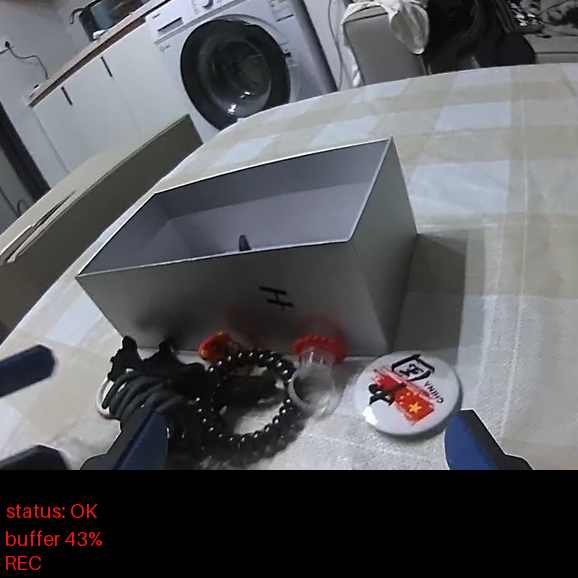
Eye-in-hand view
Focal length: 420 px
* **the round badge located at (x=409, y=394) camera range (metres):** 0.15
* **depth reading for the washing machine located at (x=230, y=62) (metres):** 1.47
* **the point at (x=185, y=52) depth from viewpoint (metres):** 1.41
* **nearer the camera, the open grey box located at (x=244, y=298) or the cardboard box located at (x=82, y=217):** open grey box
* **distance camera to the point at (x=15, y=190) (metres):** 2.03
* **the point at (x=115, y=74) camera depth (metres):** 1.72
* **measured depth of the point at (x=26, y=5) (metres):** 1.93
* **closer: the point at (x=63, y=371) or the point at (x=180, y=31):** point at (x=63, y=371)
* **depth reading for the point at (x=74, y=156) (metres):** 2.18
